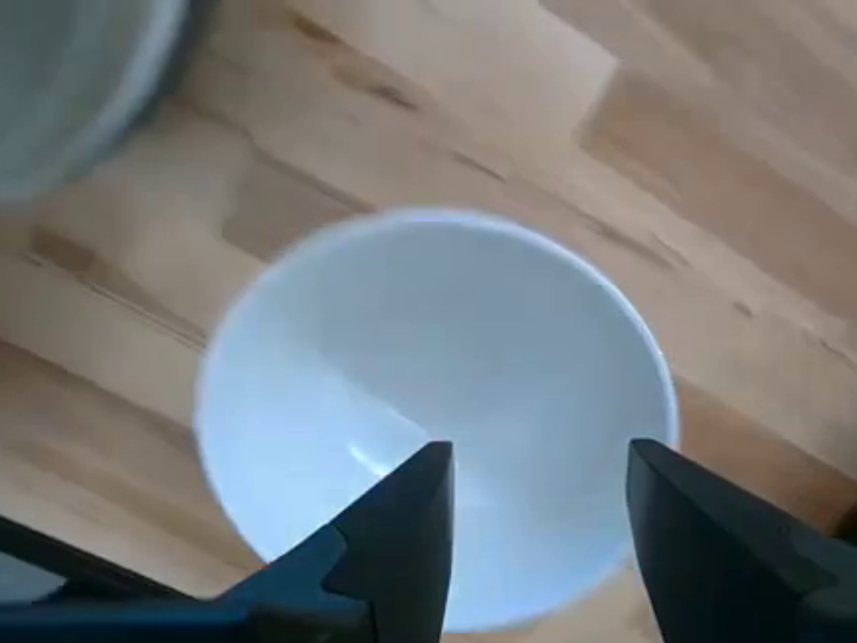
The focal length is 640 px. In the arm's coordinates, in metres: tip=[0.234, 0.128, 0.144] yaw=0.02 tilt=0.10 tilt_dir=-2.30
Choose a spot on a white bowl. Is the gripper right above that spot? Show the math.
White bowl: pixel (434, 396)
Where the gripper would land: (542, 267)
Error right in the picture ≈ -0.040 m
Error up in the picture ≈ -0.059 m
Picture right, in the arm's axes = (cos(yaw), sin(yaw)) = (cos(0.02), sin(0.02)) = (1.000, 0.020)
Picture up, in the arm's axes = (-sin(yaw), cos(yaw)) = (-0.020, 1.000)
Move = error right × picture right + error up × picture up = -0.040 × (1.000, 0.020) + (-0.059) × (-0.020, 1.000) = (-0.039, -0.060) m
Target = tip + move = (0.234, 0.128) + (-0.039, -0.060) = (0.195, 0.068) m
Distance to move = √((-0.039)² + (-0.060)²) = 0.072 m
Lined up (within 0.02 m)? 0.072 ≥ 0.02, so no
